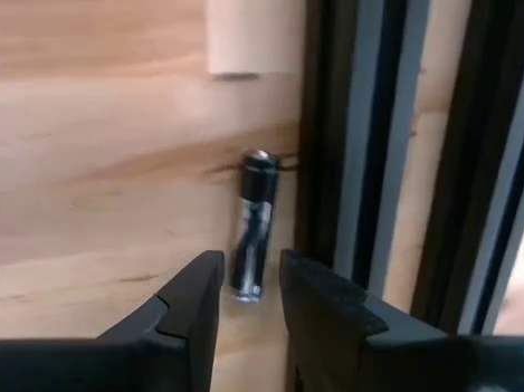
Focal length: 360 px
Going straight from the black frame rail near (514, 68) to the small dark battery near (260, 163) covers 3.2 inches.
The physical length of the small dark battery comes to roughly 1.8 inches.
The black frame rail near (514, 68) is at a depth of 4.1 inches.
